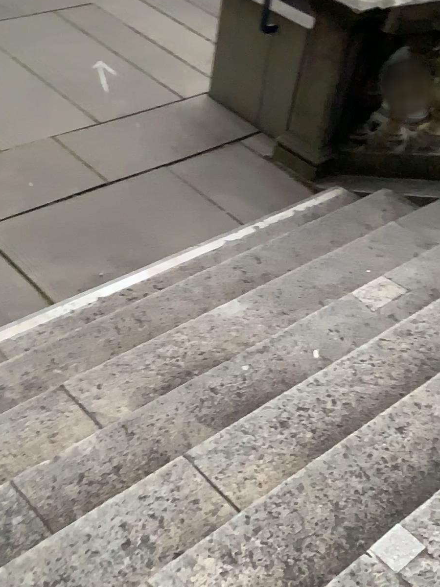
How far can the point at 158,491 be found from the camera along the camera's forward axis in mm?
2192

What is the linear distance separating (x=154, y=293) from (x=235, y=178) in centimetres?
151

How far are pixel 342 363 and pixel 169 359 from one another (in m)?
0.68

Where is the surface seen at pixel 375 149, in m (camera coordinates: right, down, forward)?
(0.95, -0.88, 4.82)

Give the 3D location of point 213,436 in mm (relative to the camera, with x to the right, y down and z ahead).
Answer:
(-20, 453, 2461)

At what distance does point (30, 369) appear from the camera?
307 centimetres

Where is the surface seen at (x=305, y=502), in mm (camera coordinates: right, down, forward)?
(228, 557, 2071)

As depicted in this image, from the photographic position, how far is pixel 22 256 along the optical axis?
4.03 meters

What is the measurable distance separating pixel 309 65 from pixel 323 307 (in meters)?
2.00

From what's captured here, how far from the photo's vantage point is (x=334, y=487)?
83.5 inches

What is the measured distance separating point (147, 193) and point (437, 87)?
1.76 metres

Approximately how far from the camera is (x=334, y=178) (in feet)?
15.9

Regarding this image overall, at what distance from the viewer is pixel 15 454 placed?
254cm

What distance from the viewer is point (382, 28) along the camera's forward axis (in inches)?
174

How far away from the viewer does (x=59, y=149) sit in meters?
4.85

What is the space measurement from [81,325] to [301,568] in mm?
1799

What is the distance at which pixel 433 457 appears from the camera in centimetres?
225
